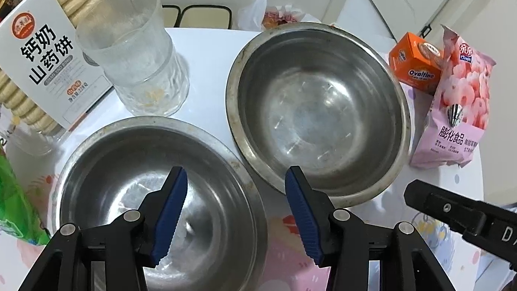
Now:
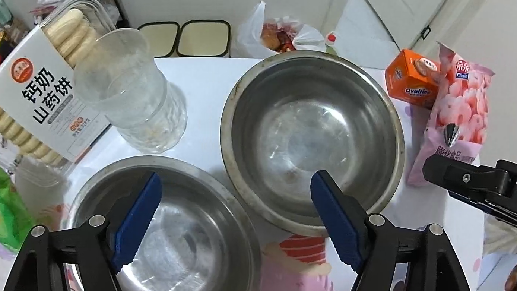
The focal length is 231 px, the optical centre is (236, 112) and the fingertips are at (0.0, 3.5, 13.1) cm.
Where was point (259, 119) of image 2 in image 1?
[264, 88]
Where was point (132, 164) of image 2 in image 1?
[130, 125]
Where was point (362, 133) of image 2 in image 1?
[368, 110]
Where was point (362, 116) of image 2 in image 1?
[368, 93]
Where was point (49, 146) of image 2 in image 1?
[44, 110]
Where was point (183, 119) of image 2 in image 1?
[186, 86]
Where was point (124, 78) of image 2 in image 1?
[129, 36]
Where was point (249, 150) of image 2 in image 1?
[254, 118]
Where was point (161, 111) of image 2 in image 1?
[164, 71]
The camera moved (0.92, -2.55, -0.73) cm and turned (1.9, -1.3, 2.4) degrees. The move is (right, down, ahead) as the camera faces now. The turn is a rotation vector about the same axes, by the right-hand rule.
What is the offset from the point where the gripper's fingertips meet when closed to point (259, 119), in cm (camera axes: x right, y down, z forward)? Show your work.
In image 1: (264, 88)
Lens distortion: small
Without the rotation = (264, 88) rotated by (-1.9, 1.3, -2.4) degrees = (268, 94)
Shift in y = 94 − 119 = -25 px
Pixels from centre = 94 − 112 = -18 px
Depth = (focal length × move down − pixels from centre × move ahead) ÷ shift = (231 × (-2.55) − (-18) × (-0.73)) ÷ (-25) = (-589.05 − 13.14) ÷ (-25) = -602.19 ÷ (-25) = 24.1 cm
Right of the camera = (x − centre x) × depth ÷ focal length = (259 − 236) × 24.1 ÷ 231 = 2.4 cm
Down from the camera = (y − centre y) × depth ÷ focal length = (119 − 112) × 24.1 ÷ 231 = 0.7 cm
Offset = (right, down, depth) − fingertips = (2.4, 0.7, 24.1) − (0.0, 3.5, 13.1) = (2.4, -2.8, 11.0) cm
Is that point where the fingertips would close? no
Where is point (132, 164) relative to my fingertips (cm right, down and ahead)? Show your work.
In image 1: (130, 125)
Lens distortion: too large to triangulate
Depth ≈ 18.5 cm
Right of the camera ≈ -9.2 cm
Down from the camera ≈ 4.6 cm
Offset = (right, down, depth) − fingertips = (-9.2, 4.6, 18.5) − (0.0, 3.5, 13.1) = (-9.2, 1.1, 5.4) cm
Is that point where the fingertips would close? no
